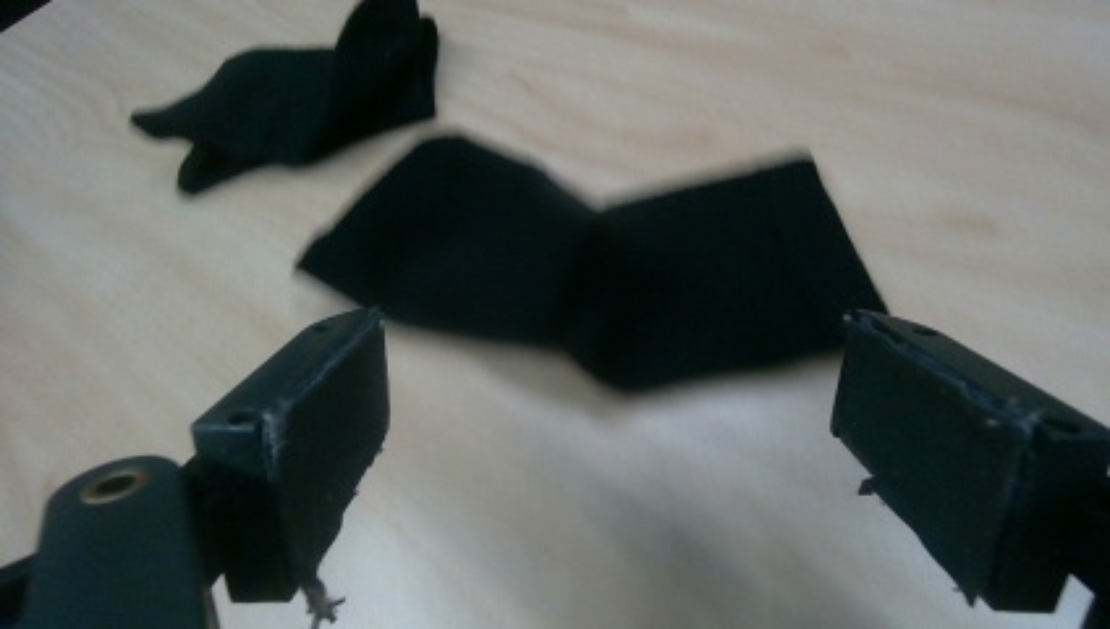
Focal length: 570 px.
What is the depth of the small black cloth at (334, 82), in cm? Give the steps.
Actual size: about 11.5 cm
Edge pixels: (189, 138), (436, 44)
Size in the image = sqrt((436 - 189)^2 + (138 - 44)^2) = 264 px
Depth = focal length * actual size / size in the image = 570 * 11.5 / 264 = 24.8 cm
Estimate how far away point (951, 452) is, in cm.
7.0
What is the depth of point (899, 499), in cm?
8.0
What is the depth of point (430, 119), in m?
0.245
